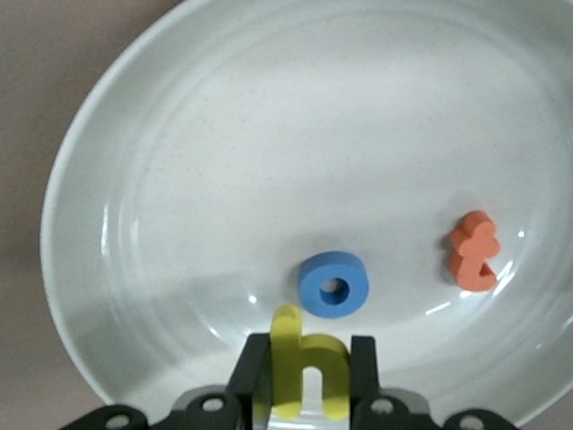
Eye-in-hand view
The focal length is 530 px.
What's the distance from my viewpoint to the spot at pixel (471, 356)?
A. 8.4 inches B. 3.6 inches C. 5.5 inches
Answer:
A
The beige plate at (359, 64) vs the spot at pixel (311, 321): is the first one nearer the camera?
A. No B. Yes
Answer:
B
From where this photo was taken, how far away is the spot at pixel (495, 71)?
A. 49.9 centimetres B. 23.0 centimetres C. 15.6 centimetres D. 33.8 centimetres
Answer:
C
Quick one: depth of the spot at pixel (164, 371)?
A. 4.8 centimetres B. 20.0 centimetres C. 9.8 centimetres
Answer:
B
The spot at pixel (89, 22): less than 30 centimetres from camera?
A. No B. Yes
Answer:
B
